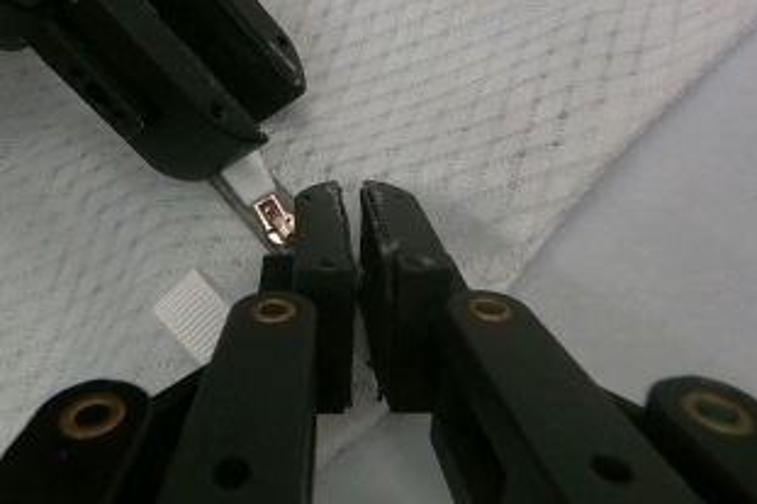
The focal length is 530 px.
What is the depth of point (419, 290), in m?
0.072
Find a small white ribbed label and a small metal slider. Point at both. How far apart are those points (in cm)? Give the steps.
Small white ribbed label: pixel (193, 310), depth ≈ 10.3 cm
Small metal slider: pixel (276, 215), depth ≈ 11.7 cm
Offset in the image plane ≈ 2.4 cm
Depth offset = 11.7 - 10.3 = 1.4 cm
Distance = √(offset in the image plane² + depth offset²) = √(2.4² + 1.4²) = 2.8 cm
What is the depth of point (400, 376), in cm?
7.6
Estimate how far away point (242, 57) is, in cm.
11.7
